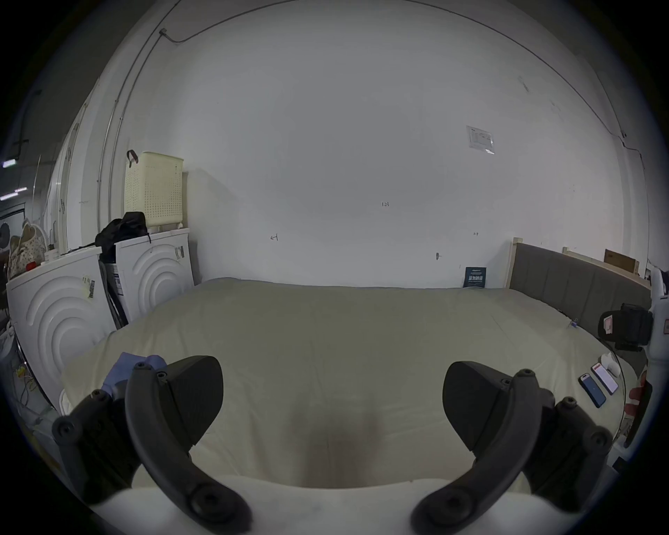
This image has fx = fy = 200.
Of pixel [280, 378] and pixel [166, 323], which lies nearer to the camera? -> Pixel [280, 378].
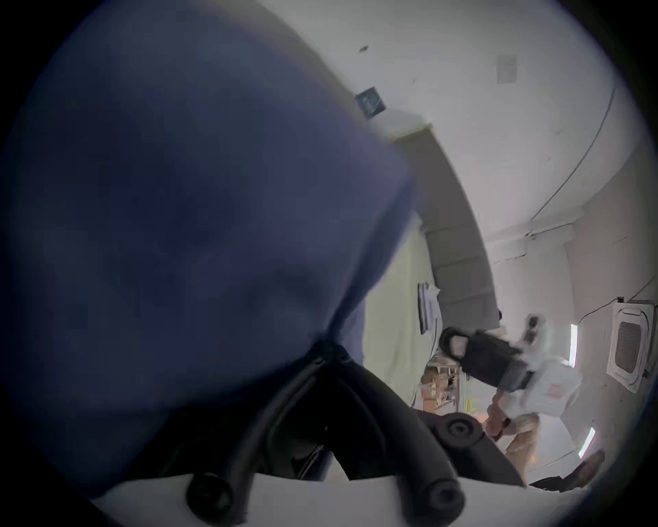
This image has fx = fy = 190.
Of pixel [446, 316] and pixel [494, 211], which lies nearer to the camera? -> Pixel [446, 316].
